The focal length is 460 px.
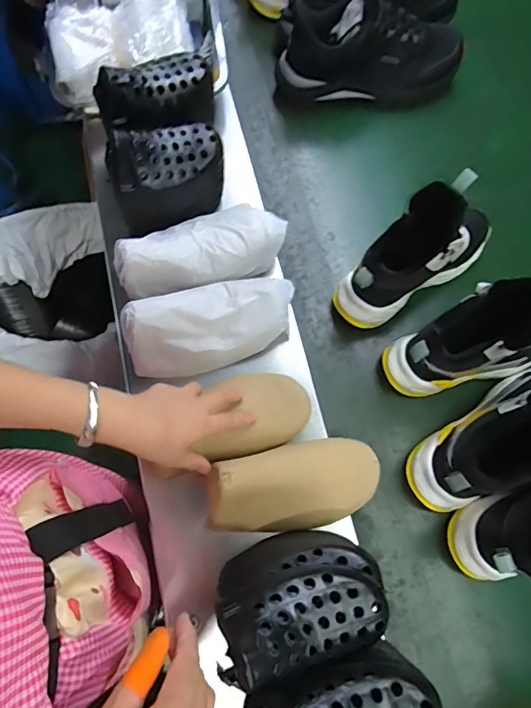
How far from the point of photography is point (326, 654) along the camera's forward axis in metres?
0.364

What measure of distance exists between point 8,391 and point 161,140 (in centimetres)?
37.6

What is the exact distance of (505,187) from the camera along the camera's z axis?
0.736 m

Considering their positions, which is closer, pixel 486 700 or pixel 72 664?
pixel 72 664

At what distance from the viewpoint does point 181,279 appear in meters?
0.592

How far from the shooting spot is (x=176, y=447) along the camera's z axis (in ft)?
1.423

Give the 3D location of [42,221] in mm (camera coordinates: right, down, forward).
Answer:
(-461, -271, 960)

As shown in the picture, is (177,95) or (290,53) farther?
(290,53)

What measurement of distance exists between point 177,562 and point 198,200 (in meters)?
0.473

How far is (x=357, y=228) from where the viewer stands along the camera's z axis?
0.714 meters

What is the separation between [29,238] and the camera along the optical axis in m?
0.950

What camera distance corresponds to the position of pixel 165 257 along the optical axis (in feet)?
1.870

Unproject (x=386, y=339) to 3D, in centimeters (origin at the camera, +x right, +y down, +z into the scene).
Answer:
(17.1, -1.8, 66.7)

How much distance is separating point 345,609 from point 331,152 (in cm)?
66.7

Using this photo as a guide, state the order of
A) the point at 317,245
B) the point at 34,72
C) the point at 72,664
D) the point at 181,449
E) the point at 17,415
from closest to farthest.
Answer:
the point at 72,664 → the point at 17,415 → the point at 181,449 → the point at 317,245 → the point at 34,72

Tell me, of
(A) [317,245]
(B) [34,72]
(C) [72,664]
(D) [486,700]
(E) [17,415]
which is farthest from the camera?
(B) [34,72]

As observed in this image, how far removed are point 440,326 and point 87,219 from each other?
2.530 ft

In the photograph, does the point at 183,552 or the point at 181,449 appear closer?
the point at 181,449

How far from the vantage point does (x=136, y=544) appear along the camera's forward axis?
0.526 metres

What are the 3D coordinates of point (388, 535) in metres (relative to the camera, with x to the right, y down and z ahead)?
(0.151, 0.224, 0.562)

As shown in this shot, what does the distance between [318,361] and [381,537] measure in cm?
23.9

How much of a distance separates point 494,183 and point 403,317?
0.257 m

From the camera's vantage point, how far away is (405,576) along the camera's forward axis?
1.797 feet
